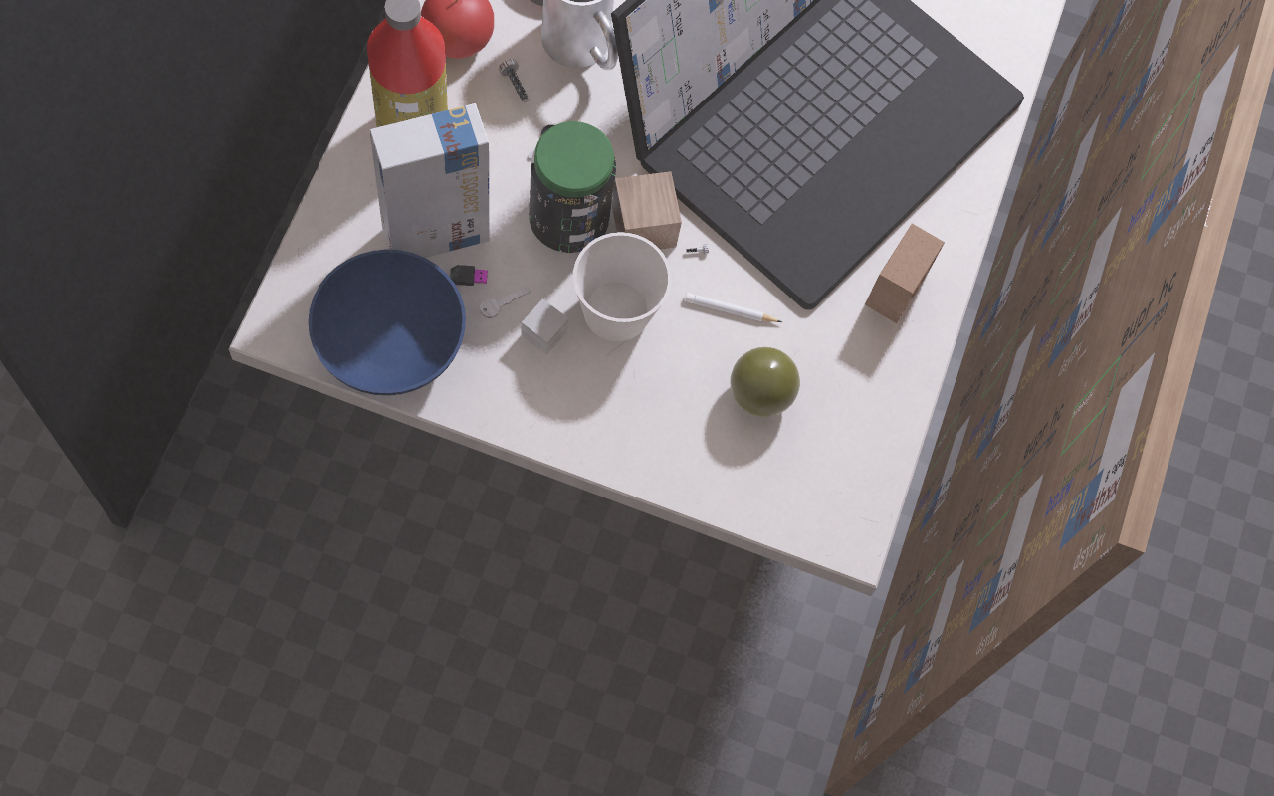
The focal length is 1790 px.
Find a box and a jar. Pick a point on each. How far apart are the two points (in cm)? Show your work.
Box: pixel (904, 273), depth ≈ 162.6 cm
Jar: pixel (571, 186), depth ≈ 156.8 cm
Offset in the image plane ≈ 30.9 cm
Depth offset = 162.6 − 156.8 = 5.8 cm
Total distance = √(offset in the image plane² + depth offset²) = √(30.9² + 5.8²) = 31.4 cm
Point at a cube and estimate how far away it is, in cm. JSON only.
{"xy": [544, 326], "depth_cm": 162.3}
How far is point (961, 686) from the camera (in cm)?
173.4
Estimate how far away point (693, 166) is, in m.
1.713
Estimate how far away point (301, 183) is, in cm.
267.3
